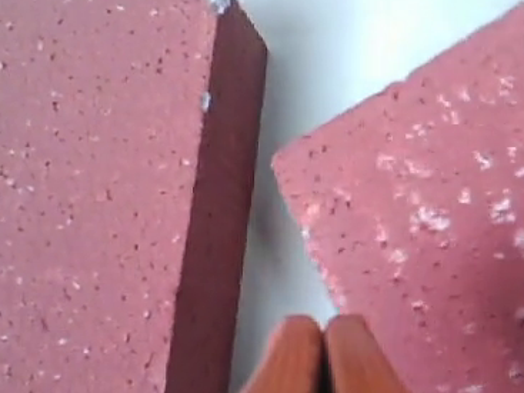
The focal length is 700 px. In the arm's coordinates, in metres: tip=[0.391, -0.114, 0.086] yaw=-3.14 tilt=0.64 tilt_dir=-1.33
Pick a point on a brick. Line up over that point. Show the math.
Brick: pixel (57, 133)
Where the gripper would land: (355, 371)
Offset right in the image ≈ -0.086 m
Offset up in the image ≈ 0.065 m
Image right, in the arm's axes = (cos(yaw), sin(yaw)) = (cos(-3.14), sin(-3.14)) = (-1.000, -0.002)
Image up, in the arm's axes = (-sin(yaw), cos(yaw)) = (0.002, -1.000)
Move = offset right × image right + offset up × image up = -0.086 × (-1.000, -0.002) + 0.065 × (0.002, -1.000) = (0.086, -0.065) m
New position = tip + move = (0.391, -0.114) + (0.086, -0.065) = (0.477, -0.179) m
Distance to move = √(0.086² + (-0.065)²) = 0.108 m
Already lined up (within 0.02 m)? 0.108 ≥ 0.02, so no
